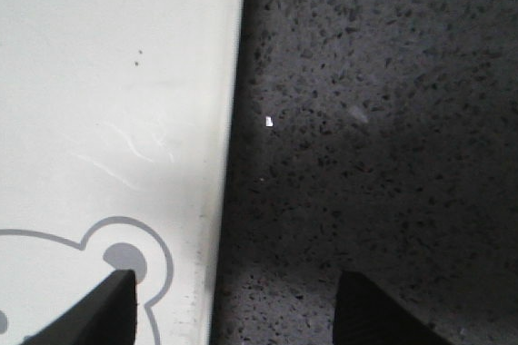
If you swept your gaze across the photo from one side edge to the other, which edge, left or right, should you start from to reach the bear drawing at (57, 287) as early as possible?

left

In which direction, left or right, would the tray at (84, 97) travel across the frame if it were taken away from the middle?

left

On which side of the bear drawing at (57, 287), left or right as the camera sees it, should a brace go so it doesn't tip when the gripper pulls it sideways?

right

